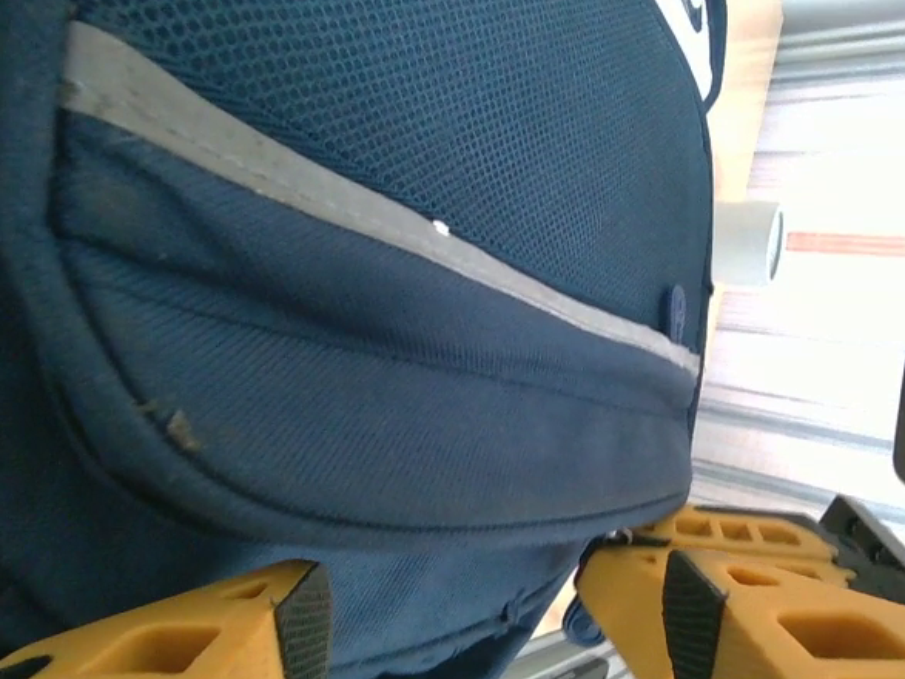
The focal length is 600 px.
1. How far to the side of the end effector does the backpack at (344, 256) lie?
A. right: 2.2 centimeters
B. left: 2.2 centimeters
B
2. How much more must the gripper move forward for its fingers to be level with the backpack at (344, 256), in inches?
0.7 inches
